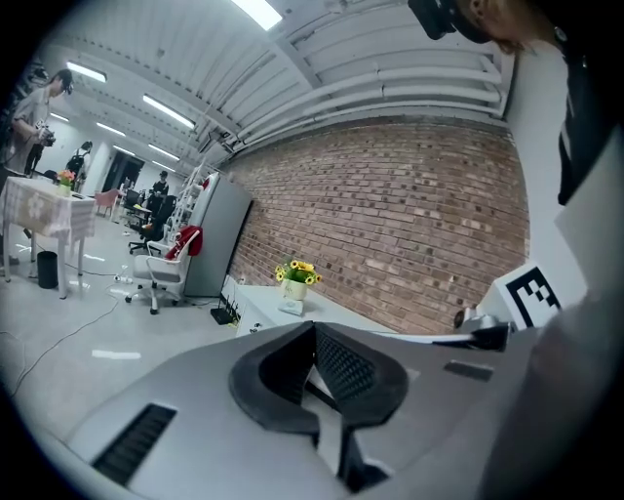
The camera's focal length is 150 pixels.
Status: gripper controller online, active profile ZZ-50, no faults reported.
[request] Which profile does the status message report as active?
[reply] The active profile is ZZ-50.
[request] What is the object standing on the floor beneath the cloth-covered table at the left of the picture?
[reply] It is a black waste bin.
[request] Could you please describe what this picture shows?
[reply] The picture shows a fisheye view past a gripper with dark jaws into a bright indoor room, with yellow flowers on a white surface before a brick wall, and chairs, a table and several people to the left.
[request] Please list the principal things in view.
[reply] Gripper, potted flowers, brick wall, office chairs, tables, people, ceiling lights
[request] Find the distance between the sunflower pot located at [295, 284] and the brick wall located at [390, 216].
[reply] Between the sunflower pot located at [295, 284] and the brick wall located at [390, 216], the distance is 0.78 meters.
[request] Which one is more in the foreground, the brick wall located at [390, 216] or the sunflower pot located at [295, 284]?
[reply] For the brick wall located at [390, 216] versus the sunflower pot located at [295, 284], closer to the camera is the sunflower pot.
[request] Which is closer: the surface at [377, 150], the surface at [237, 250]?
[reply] In the depth comparison of the surface at [377, 150] and the surface at [237, 250], the closer one is the surface at [377, 150].
